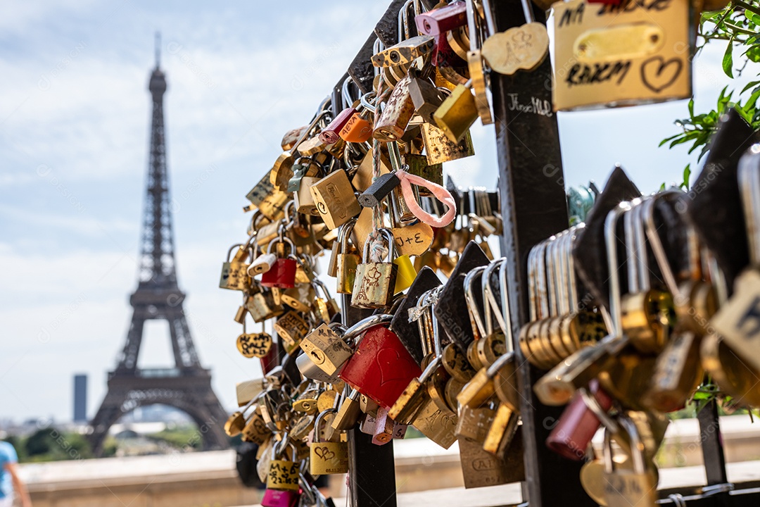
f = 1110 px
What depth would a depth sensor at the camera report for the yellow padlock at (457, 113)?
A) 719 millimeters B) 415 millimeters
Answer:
A
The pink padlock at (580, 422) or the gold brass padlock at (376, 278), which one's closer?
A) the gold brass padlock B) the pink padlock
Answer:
B
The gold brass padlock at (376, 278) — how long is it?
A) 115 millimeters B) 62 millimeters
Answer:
B
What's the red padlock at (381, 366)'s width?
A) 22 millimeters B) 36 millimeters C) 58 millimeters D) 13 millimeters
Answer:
C
